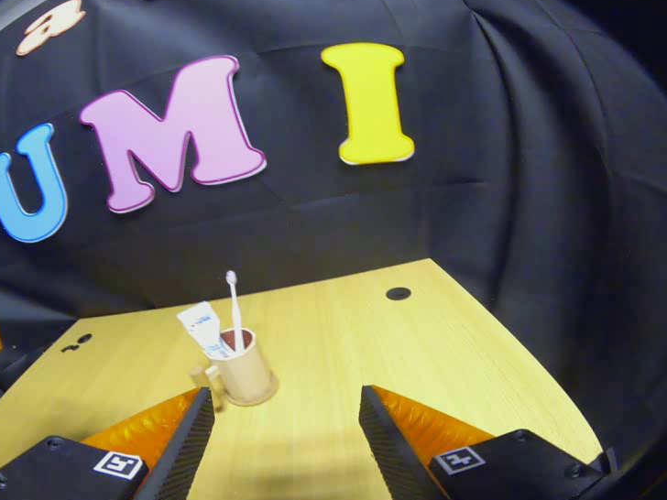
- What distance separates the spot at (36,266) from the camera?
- 51.4 centimetres.
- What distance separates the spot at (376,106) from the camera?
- 54.3 centimetres.
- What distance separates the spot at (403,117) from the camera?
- 56.1 centimetres.
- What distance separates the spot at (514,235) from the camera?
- 62.6 centimetres.
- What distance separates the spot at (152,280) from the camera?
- 64.7 centimetres.
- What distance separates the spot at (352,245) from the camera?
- 69.8 centimetres.
